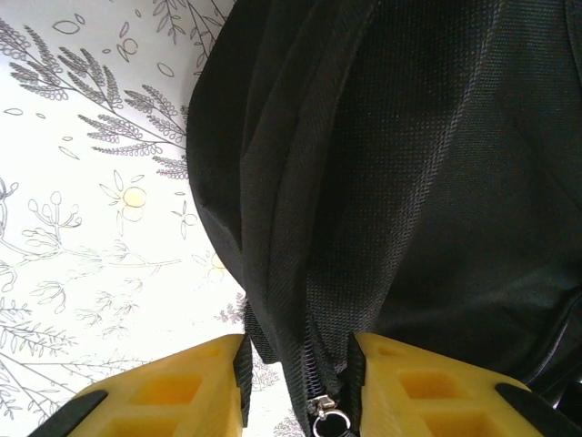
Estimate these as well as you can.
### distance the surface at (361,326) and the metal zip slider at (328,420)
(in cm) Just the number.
2.9

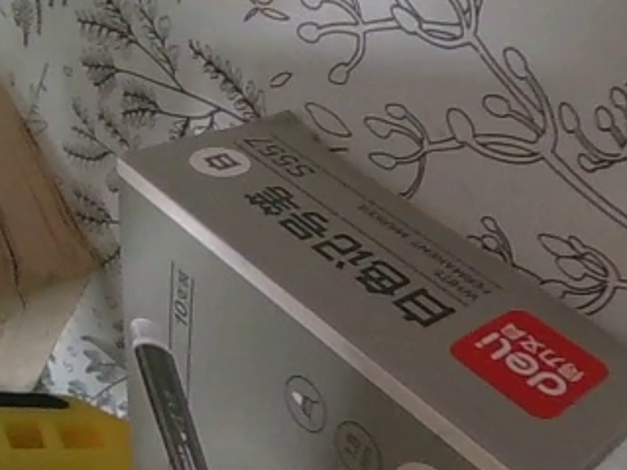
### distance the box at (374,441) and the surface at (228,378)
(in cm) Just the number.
3.1

